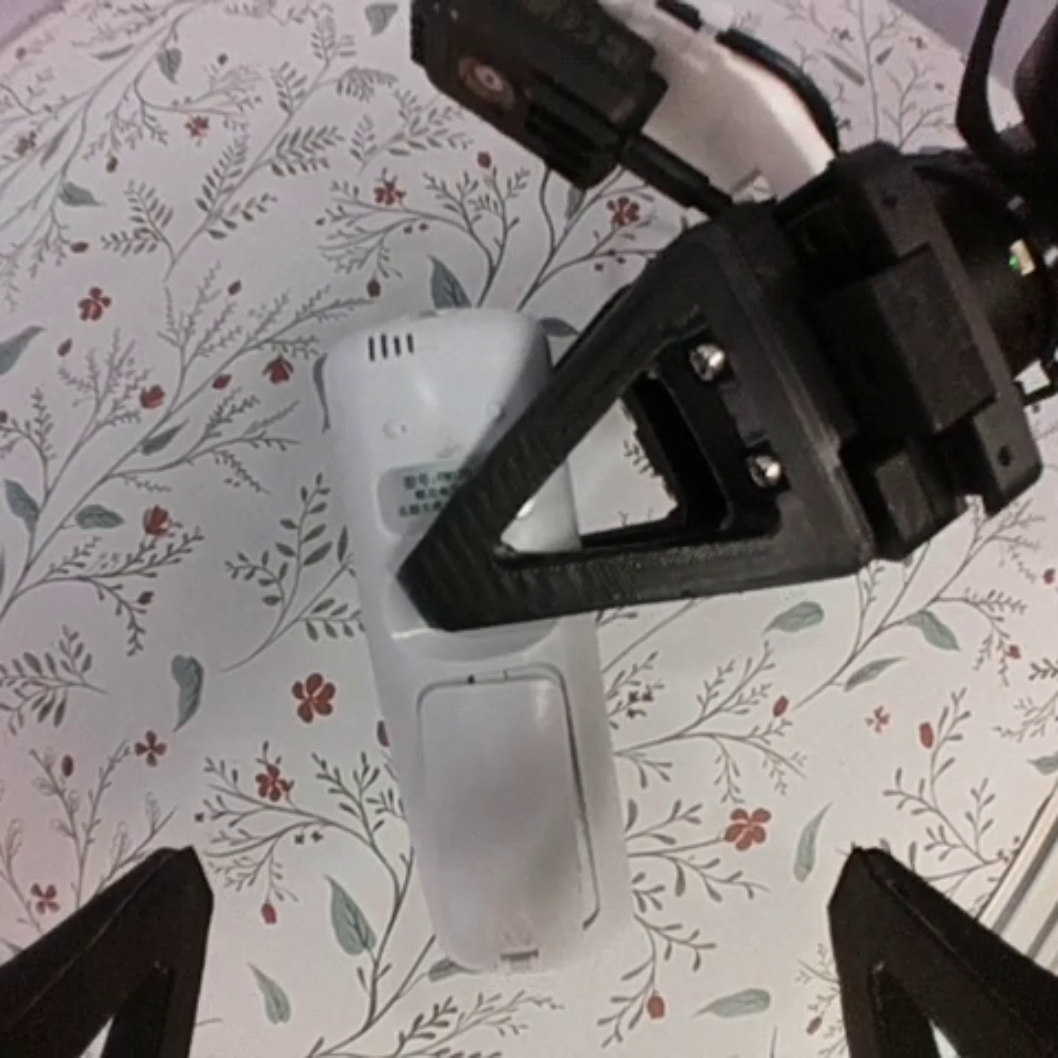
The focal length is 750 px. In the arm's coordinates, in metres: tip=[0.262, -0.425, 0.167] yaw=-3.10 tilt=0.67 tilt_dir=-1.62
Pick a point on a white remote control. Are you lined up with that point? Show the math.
White remote control: at (492, 710)
Spot straight below the gripper: (503, 841)
Error right in the image ≈ -0.002 m
Error up in the image ≈ 0.026 m
Image right, in the arm's axes = (cos(yaw), sin(yaw)) = (cos(-3.10), sin(-3.10)) = (-0.999, -0.042)
Image up, in the arm's axes = (-sin(yaw), cos(yaw)) = (0.042, -0.999)
Move = error right · image right + error up · image up = -0.002 · (-0.999, -0.042) + 0.026 · (0.042, -0.999) = (0.003, -0.026) m
New position = tip + move = (0.262, -0.425) + (0.003, -0.026) = (0.265, -0.451) m
Distance to move = √(0.003² + (-0.026)²) = 0.026 m
Lined up (within 0.02 m)? 0.026 ≥ 0.02, so no
